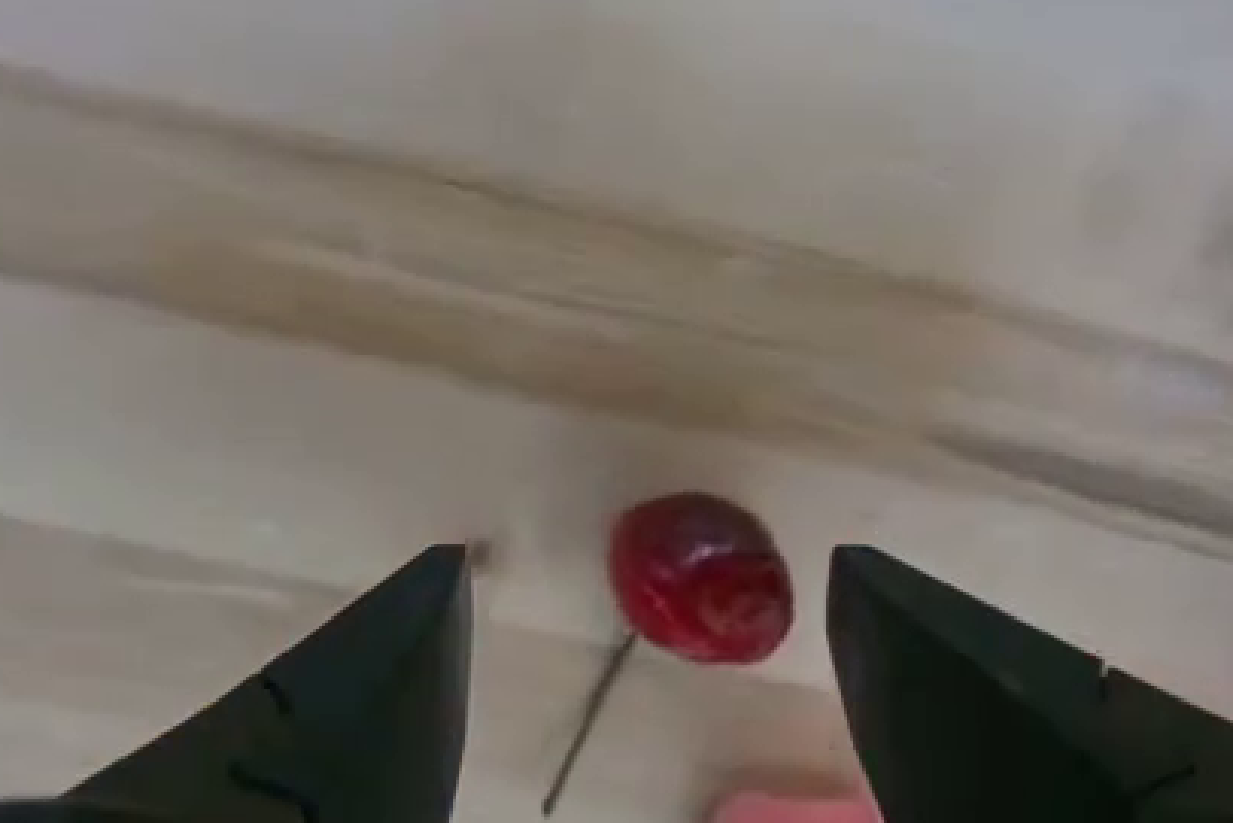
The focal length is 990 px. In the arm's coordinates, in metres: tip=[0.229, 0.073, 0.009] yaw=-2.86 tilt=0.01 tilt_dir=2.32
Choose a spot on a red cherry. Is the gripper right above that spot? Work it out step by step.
Red cherry: at (696, 569)
Going straight down, the gripper lands at: (667, 547)
Error right in the image ≈ 0.004 m
Error up in the image ≈ -0.002 m
Image right, in the arm's axes = (cos(yaw), sin(yaw)) = (cos(-2.86), sin(-2.86)) = (-0.961, -0.278)
Image up, in the arm's axes = (-sin(yaw), cos(yaw)) = (0.278, -0.961)
Move = error right × image right + error up × image up = 0.004 × (-0.961, -0.278) + (-0.002) × (0.278, -0.961) = (-0.004, 0.001) m
Goal = tip + move = (0.229, 0.073) + (-0.004, 0.001) = (0.225, 0.074) m
Distance to move = √((-0.004)² + 0.001²) = 0.004 m
Lined up (within 0.02 m)? 0.004 < 0.02, so yes
